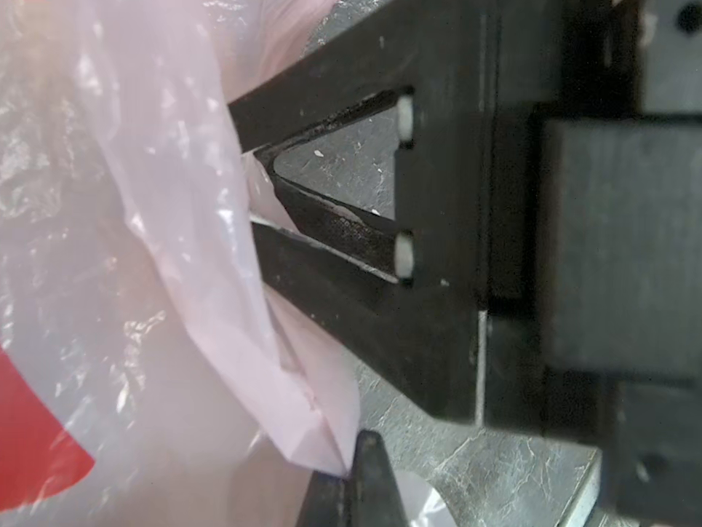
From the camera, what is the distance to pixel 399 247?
8.3cm

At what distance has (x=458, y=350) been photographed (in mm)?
83

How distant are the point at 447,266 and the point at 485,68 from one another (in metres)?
0.029

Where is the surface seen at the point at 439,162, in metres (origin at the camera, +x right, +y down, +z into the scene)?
(0.014, -0.015, 0.074)

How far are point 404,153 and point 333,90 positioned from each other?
1.8 cm

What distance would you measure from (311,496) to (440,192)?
0.047 m

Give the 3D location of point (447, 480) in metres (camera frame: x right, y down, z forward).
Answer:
(0.056, 0.115, 0.302)

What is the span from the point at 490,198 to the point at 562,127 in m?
0.016

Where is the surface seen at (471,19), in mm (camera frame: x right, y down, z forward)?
(17, -33, 66)

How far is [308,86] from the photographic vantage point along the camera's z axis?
3.30 inches

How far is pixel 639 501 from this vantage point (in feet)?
0.229

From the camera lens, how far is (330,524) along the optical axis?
7.4 cm

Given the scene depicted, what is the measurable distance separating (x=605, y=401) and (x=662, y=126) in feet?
0.108

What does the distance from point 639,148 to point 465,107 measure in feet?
0.077

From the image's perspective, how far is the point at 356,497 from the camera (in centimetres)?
7.8

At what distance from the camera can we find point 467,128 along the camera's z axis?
0.070m

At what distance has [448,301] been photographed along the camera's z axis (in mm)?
81

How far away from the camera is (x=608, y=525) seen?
1.067 feet
